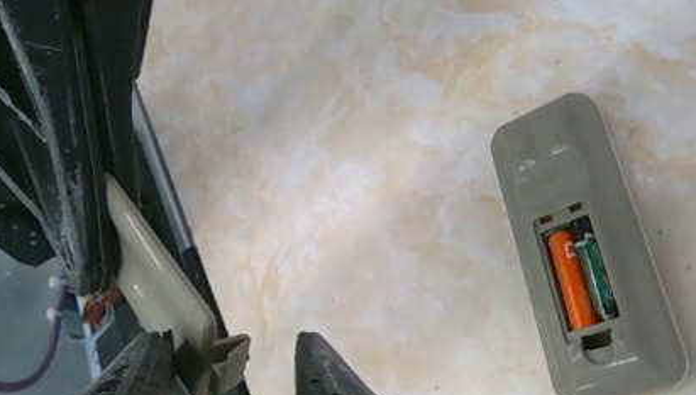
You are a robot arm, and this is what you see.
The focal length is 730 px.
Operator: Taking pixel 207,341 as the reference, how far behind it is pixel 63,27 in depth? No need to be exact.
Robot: 23 mm
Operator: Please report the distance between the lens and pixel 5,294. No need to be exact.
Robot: 644 mm
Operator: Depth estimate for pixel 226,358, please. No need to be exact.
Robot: 134 mm
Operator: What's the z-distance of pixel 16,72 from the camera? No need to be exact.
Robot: 175 mm
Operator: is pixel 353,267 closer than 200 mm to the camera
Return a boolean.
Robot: false
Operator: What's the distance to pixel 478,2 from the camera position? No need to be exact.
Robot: 410 mm
